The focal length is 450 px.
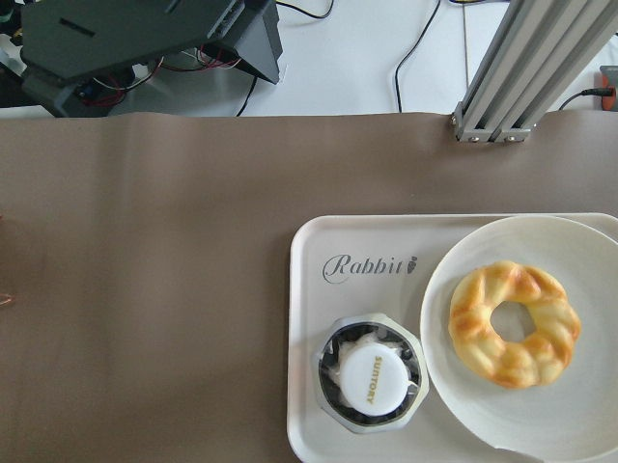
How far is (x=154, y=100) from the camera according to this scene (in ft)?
1.960

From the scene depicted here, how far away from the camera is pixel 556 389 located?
376 mm

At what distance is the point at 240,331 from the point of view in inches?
16.37

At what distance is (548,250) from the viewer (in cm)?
39.6

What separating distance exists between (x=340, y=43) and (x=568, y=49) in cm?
35.6

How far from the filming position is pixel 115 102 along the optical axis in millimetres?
593

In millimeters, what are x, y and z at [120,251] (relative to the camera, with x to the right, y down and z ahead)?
(-189, 21, 444)

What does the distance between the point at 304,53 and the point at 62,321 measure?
17.01 inches

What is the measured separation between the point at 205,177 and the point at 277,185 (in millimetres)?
75

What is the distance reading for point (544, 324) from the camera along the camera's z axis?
0.369 m

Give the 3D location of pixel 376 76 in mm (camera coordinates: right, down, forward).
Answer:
(85, -199, 579)

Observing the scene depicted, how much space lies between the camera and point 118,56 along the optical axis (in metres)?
0.461

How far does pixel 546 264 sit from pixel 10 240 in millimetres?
522

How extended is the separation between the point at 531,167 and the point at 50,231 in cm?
48.0

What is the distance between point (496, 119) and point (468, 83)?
201 millimetres

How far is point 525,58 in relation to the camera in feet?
1.002

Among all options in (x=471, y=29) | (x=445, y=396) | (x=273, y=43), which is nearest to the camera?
(x=445, y=396)

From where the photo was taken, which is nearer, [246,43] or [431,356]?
[431,356]

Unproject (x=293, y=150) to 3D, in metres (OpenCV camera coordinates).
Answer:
(-0.017, -0.080, 0.451)

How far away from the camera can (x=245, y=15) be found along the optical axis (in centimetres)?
47.3

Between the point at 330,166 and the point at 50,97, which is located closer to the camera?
the point at 330,166

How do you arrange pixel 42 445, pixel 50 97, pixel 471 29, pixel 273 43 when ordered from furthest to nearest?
pixel 471 29 > pixel 273 43 > pixel 50 97 > pixel 42 445

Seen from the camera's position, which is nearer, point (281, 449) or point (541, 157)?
point (281, 449)
